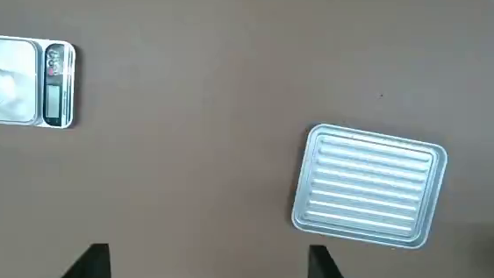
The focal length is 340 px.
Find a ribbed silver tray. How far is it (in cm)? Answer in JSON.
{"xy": [369, 187], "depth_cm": 62.2}
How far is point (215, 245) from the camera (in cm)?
63.5
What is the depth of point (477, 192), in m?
0.628
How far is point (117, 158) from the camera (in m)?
0.615
